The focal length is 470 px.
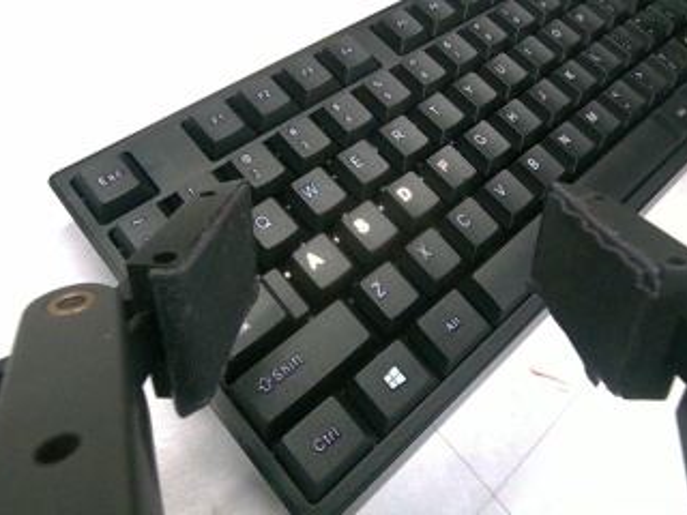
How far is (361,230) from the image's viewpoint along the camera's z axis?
14.2 centimetres

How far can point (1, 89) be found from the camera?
17.4cm

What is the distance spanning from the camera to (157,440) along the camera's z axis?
13.0 centimetres

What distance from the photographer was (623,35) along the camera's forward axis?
7.71 inches

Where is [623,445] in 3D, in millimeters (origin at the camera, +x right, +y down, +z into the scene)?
(88, 59, 141)

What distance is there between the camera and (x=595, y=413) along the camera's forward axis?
144mm

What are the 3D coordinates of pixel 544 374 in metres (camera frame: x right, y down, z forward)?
(0.065, 0.038, 0.148)

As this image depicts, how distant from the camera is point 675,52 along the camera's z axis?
0.196 m

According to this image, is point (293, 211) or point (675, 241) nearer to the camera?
point (675, 241)

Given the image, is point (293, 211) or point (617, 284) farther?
point (293, 211)

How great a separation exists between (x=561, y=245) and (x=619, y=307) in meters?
0.020

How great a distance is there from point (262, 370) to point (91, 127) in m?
0.114

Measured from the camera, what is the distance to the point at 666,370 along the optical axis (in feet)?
0.247

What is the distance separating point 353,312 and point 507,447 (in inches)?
2.46

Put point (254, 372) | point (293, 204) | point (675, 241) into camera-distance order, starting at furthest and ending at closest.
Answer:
point (293, 204), point (254, 372), point (675, 241)

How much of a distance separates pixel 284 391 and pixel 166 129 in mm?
93

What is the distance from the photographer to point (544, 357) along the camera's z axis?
0.495 ft
